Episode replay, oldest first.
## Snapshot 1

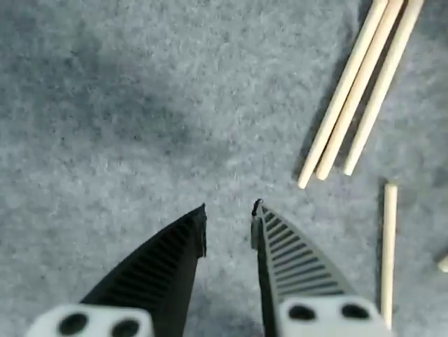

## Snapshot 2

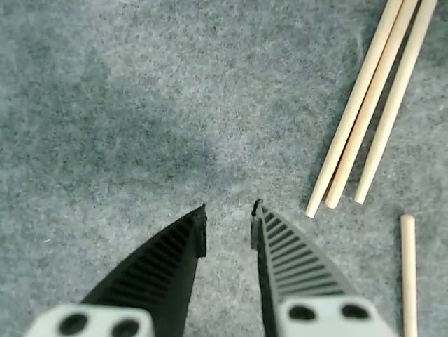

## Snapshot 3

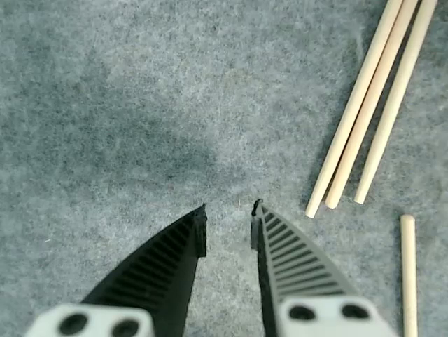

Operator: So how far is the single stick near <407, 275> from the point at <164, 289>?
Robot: Straight line: 4.7 inches.
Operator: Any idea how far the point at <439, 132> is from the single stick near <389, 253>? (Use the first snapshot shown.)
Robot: Close to 2.6 inches.
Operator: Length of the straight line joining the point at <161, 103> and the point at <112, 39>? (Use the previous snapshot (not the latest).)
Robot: 1.5 inches
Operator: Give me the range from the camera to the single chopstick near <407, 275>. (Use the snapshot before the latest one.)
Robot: The camera is 5.8 inches from the single chopstick near <407, 275>.
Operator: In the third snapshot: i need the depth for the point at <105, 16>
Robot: It's about 5.8 inches away.
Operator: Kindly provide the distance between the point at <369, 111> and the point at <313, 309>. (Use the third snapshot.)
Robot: The distance is about 3.9 inches.
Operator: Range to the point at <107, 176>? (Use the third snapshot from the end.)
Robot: 6.5 inches, roughly.
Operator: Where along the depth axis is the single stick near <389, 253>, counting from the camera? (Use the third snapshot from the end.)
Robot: It's roughly 6.6 inches from the lens.
